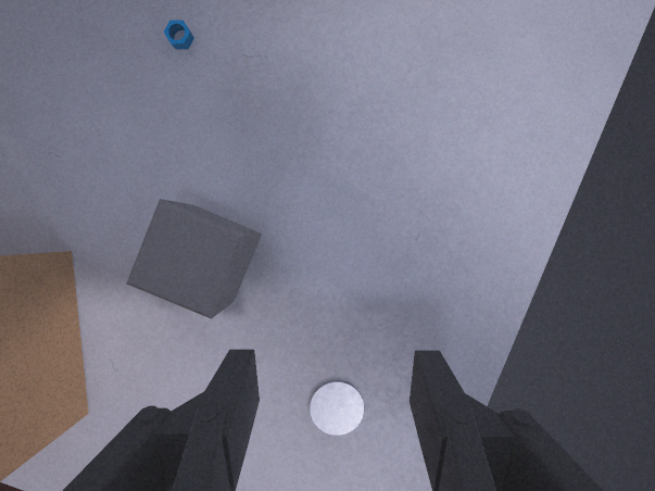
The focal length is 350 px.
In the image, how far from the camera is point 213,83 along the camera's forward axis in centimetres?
15.2

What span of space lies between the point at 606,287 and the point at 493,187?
1198mm

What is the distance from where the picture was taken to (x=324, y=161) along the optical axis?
15.4 cm

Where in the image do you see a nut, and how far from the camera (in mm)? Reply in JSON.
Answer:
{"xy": [174, 29], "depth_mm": 149}

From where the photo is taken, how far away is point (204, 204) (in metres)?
0.155

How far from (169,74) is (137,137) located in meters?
0.031

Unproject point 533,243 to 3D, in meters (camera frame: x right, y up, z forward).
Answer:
(0.093, 0.001, 0.155)

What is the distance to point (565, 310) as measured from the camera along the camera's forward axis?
3.460 feet

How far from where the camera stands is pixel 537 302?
3.458 ft

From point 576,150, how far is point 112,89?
0.206m

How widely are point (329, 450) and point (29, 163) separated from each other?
186 mm

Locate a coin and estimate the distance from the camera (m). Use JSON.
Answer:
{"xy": [337, 407], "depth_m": 0.157}

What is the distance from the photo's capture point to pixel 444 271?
0.156 m

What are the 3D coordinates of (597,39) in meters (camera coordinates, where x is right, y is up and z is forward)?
(0.118, 0.090, 0.150)

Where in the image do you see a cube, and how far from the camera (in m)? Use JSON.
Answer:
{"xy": [193, 257], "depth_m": 0.123}

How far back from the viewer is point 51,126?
0.503 feet

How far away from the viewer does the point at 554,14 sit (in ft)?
0.492
